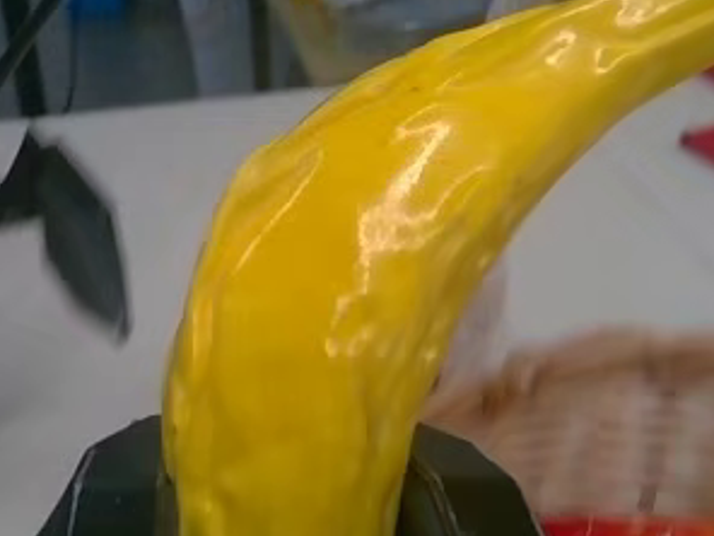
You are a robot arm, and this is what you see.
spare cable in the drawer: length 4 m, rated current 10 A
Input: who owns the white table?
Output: can't tell from the photo
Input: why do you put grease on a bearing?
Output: It cuts friction and wear between the moving parts.
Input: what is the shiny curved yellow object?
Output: a banana, maybe a fake one
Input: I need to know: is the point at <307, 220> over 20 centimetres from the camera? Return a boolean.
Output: False
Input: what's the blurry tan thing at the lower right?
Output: a woven basket
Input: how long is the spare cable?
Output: 4 m
